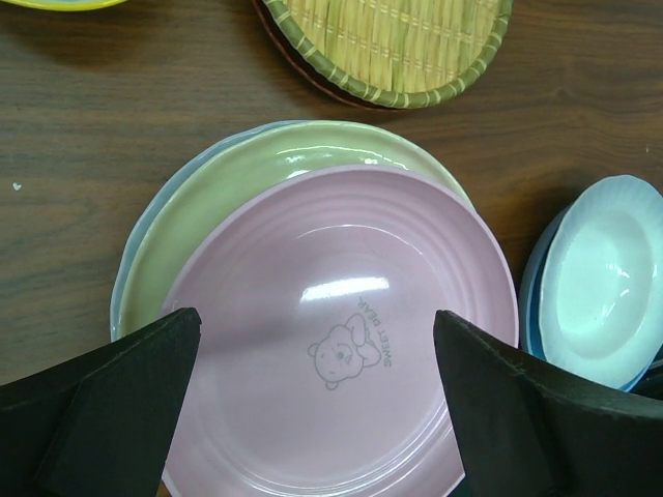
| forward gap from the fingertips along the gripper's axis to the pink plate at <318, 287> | 4cm. |
